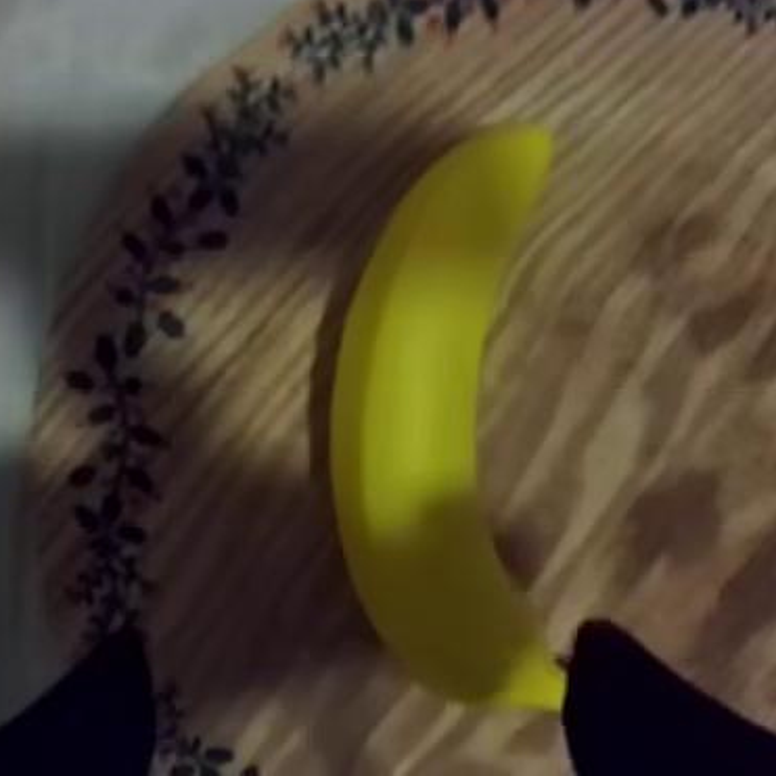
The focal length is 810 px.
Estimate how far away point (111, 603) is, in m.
0.222
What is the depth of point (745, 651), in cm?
22.0
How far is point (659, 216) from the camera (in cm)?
21.6
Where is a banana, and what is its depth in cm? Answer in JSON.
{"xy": [448, 611], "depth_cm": 21.0}
